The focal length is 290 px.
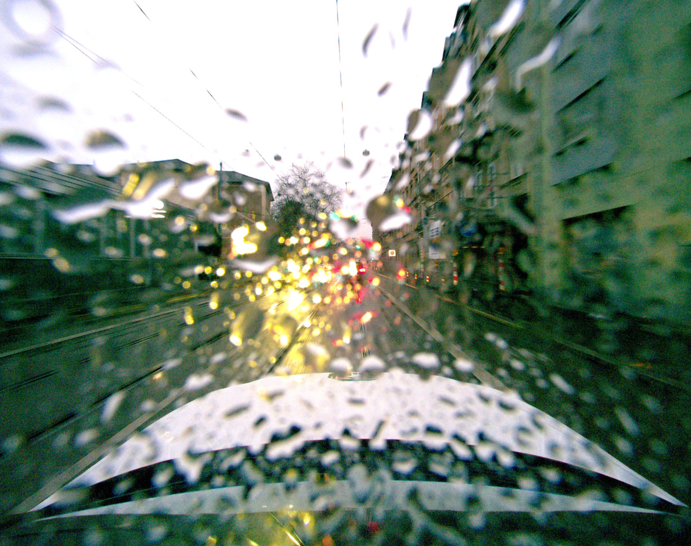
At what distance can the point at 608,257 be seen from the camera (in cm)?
726

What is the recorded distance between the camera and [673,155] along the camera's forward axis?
613 cm

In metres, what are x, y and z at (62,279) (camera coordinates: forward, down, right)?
(13.35, 0.30, -12.83)

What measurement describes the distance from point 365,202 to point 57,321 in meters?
23.6

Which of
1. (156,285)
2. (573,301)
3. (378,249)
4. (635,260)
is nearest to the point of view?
(635,260)

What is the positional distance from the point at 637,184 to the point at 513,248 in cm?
610

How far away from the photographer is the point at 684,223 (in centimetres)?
606

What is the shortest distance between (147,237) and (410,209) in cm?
2533

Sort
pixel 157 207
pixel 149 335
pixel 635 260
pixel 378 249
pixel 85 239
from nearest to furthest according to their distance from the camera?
pixel 149 335 → pixel 635 260 → pixel 85 239 → pixel 157 207 → pixel 378 249

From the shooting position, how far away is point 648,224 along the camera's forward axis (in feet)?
22.0

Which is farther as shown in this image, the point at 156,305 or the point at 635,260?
the point at 156,305

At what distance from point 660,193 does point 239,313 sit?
1096 cm

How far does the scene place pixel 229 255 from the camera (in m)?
44.7

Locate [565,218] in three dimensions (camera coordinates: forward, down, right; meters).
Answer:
(9.49, -1.78, 7.23)

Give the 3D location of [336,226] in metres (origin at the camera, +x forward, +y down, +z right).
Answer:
(28.17, -4.48, -0.95)

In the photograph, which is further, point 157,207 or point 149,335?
point 157,207

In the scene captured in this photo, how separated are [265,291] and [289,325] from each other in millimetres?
9656

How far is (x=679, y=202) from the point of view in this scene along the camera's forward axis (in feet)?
19.9

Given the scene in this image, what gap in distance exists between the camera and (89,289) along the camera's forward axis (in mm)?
14779

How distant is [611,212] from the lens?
792cm

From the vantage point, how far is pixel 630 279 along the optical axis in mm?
7477

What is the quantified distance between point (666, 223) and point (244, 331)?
9.59 meters

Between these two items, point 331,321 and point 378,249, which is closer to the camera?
point 331,321
